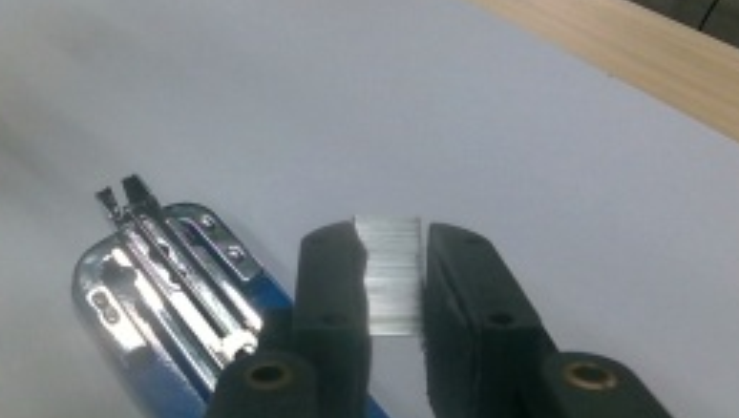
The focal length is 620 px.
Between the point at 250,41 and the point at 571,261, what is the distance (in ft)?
0.619

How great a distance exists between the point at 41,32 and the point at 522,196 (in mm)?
256

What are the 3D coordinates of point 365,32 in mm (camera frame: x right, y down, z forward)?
(-3, -89, 320)

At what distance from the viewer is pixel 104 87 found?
0.945 ft

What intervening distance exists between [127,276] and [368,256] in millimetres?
124

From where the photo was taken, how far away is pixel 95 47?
30.9 cm

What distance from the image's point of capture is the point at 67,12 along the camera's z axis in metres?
0.330

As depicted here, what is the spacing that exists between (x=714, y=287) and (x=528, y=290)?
6.5cm

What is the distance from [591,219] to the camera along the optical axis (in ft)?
0.795

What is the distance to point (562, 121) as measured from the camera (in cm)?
27.8

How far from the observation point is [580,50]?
351 mm

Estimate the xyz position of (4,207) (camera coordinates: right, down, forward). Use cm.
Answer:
(-14.4, -0.1, 23.7)

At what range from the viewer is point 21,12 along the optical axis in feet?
1.080

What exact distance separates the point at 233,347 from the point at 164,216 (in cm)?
5.9

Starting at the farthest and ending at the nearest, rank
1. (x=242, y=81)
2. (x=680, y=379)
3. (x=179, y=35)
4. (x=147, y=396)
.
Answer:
(x=179, y=35) > (x=242, y=81) > (x=680, y=379) > (x=147, y=396)

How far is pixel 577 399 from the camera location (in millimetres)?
64

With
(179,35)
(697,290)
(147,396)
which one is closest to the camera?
(147,396)

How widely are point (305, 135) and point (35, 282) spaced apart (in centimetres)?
12.1

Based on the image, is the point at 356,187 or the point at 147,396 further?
the point at 356,187

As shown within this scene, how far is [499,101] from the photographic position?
28.7 centimetres

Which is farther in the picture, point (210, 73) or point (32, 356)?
point (210, 73)

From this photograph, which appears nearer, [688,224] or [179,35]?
[688,224]

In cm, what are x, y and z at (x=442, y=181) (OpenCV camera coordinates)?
(2.9, -1.1, 25.3)
